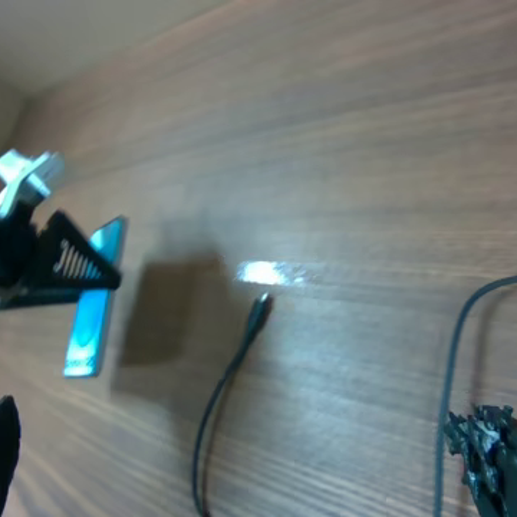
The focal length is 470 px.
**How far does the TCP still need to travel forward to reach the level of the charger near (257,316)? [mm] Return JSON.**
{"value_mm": 239}

